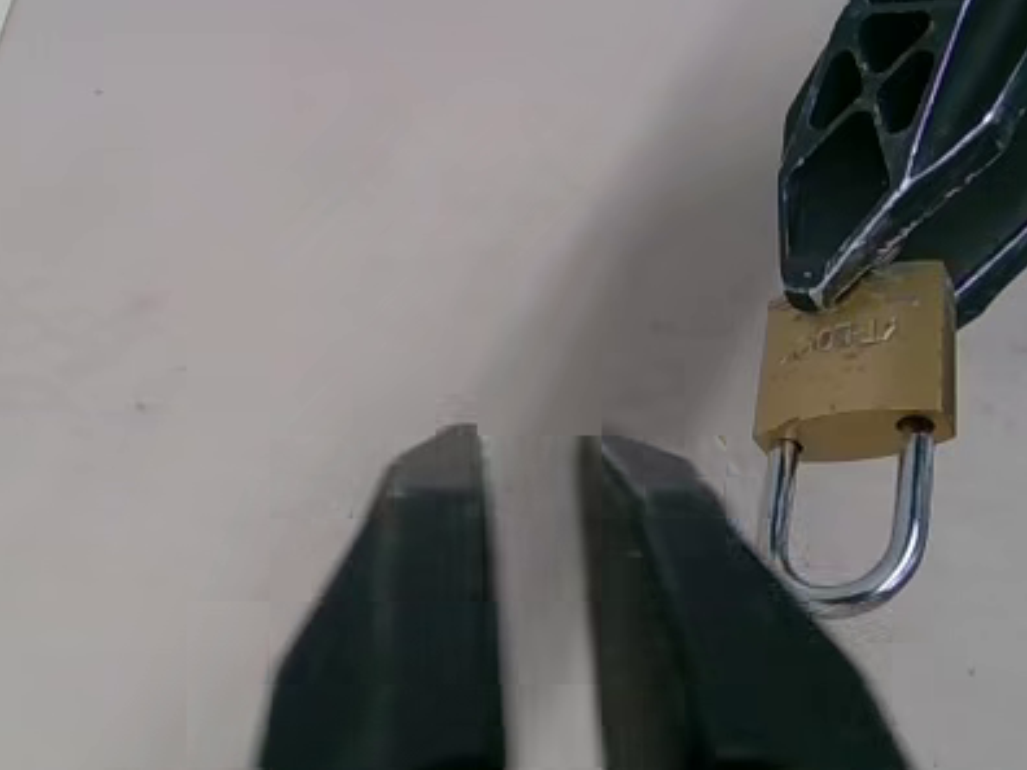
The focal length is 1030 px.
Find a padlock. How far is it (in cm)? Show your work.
Position in the image: (859, 374)
Edges: (758, 441), (950, 437)
Apparent span = √((950 - 758)² + (441 - 437)²) = 192 px
Actual span ≈ 2.2 cm
Depth = focal length × actual span / apparent span = 1030 × 2.2 / 192 = 11.8 cm
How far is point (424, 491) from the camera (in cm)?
8.3
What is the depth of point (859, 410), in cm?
12.0
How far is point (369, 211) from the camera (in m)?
0.328
